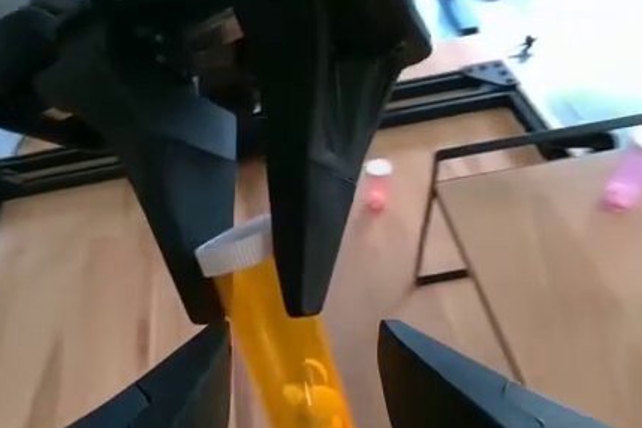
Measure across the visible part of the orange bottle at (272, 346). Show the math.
Real size: about 2.3 cm
Edges: (244, 359), (322, 325)
Apparent size = sqrt((322 - 244)^2 + (359 - 325)^2) = 85 px
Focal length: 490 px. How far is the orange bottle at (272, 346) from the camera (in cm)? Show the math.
Distance = focal length * real size / apparent size = 490 * 2.3 / 85 = 13.3 cm
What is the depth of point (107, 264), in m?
0.597
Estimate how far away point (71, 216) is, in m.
0.657
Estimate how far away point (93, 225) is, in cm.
63.9
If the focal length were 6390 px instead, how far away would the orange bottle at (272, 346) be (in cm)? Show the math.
Distance = focal length * real size / apparent size = 6390 * 2.3 / 85 = 172.9 cm
